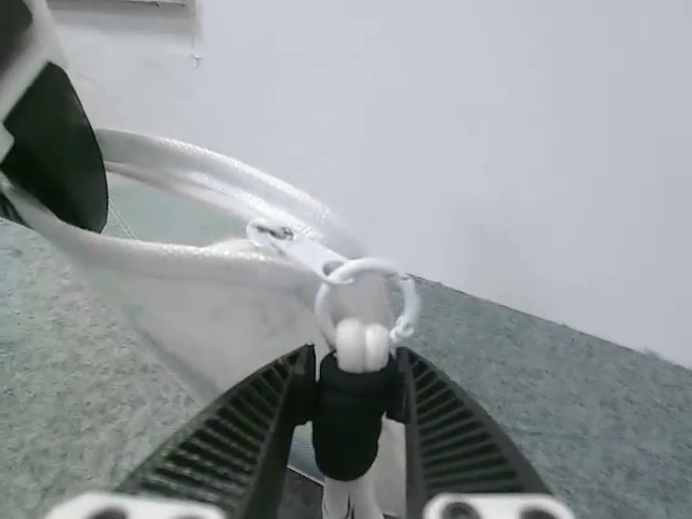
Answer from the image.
Measured from the camera, the farther of the spot at pixel [358, 131] and the plain white wall near [487, 108] is the spot at pixel [358, 131].
Judging by eye, the spot at pixel [112, 40] is 27.6 inches from the camera.
Relative to the spot at pixel [638, 310], the spot at pixel [208, 88] is further back by 7.8 inches.
The straight-line distance between the spot at pixel [638, 310] and the plain white wall near [487, 108] is 8.9 inches.
